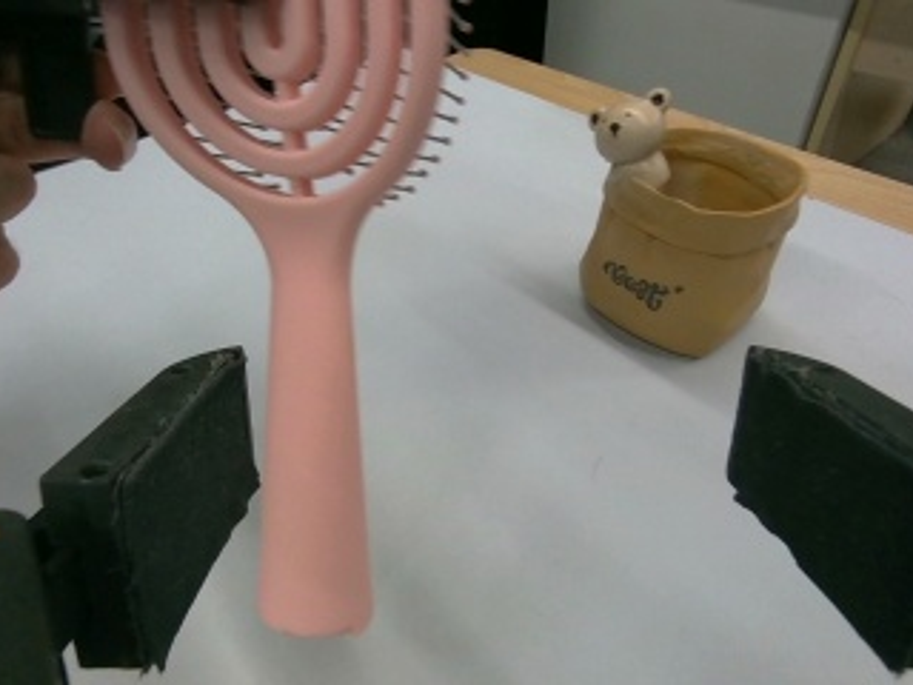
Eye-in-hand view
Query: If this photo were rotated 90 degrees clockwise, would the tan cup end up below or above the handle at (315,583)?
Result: Below
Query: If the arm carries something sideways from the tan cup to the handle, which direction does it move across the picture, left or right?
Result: Left
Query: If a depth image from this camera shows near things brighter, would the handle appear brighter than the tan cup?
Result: Yes
